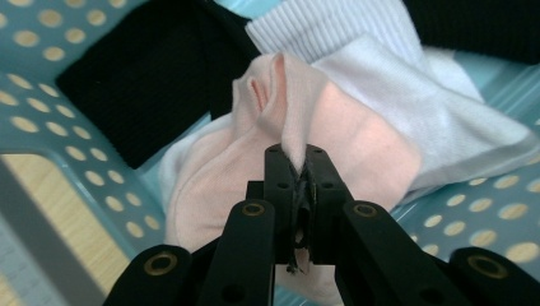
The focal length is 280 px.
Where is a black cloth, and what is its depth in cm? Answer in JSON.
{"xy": [152, 75], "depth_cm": 15.8}
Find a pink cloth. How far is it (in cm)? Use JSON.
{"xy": [361, 147], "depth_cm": 11.7}
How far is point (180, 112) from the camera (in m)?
0.157
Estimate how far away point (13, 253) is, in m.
0.079
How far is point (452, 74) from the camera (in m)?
0.141
